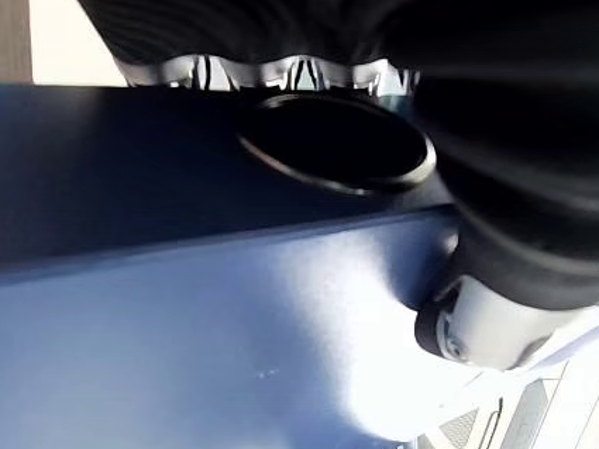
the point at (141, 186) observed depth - 7 centimetres
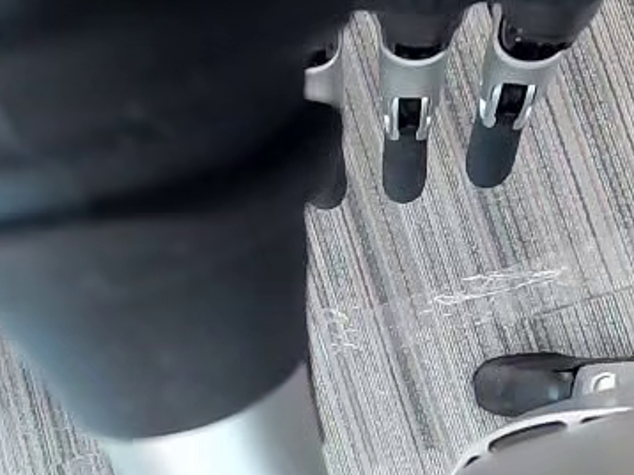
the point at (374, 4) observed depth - 8 centimetres
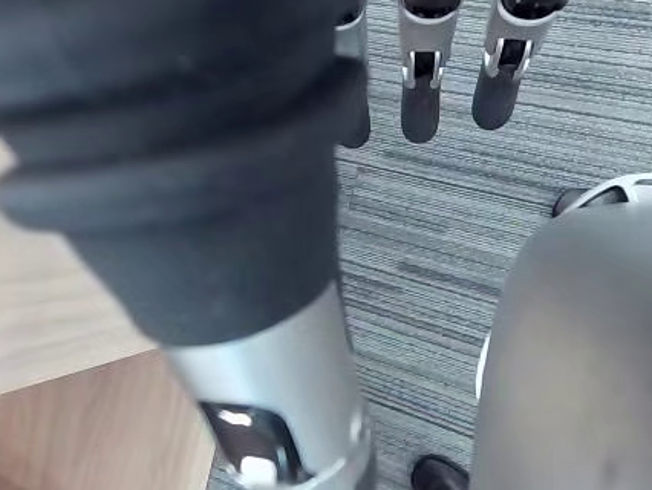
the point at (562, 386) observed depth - 10 centimetres
